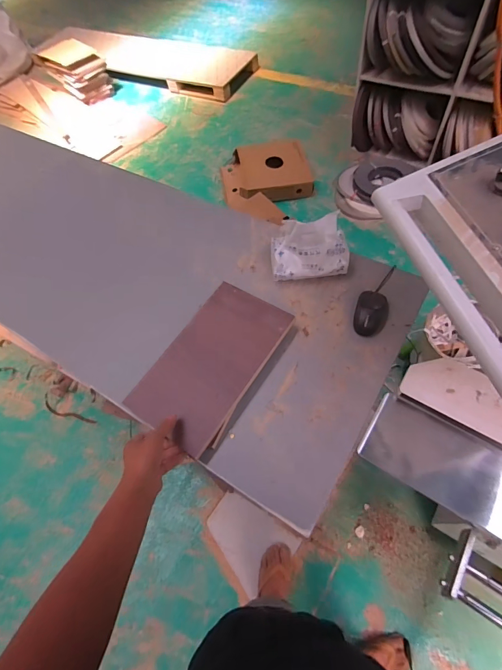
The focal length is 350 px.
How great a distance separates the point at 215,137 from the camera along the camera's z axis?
2.507 metres

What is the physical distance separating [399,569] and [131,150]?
2.887 m

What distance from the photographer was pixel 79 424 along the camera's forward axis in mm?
1631

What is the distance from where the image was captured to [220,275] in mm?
866

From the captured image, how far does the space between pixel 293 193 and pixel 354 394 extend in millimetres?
1774

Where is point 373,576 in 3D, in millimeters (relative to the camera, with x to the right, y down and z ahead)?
(441, 865, 1254)

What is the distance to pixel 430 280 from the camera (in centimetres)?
43.2

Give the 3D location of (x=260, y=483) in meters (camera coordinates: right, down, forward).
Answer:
(0.018, 0.268, 0.631)

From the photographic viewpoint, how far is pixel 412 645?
3.758 ft

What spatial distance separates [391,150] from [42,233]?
76.45 inches

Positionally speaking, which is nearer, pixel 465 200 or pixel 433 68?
pixel 465 200

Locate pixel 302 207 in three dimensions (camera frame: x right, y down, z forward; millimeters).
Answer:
(323, -796, 2181)

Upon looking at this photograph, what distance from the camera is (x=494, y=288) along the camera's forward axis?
39.5 centimetres

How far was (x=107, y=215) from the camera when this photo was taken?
1041 millimetres

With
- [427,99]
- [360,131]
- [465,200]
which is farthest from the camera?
[360,131]

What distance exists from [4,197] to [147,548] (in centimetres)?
135.4

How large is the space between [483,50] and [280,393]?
186.8cm

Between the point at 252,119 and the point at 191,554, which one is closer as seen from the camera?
the point at 191,554

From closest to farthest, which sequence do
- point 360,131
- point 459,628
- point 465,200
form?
1. point 465,200
2. point 459,628
3. point 360,131

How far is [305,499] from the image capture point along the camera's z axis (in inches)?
23.82

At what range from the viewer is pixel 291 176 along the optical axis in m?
2.131

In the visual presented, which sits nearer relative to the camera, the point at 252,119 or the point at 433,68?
the point at 433,68

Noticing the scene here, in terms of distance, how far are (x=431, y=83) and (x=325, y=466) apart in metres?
1.994
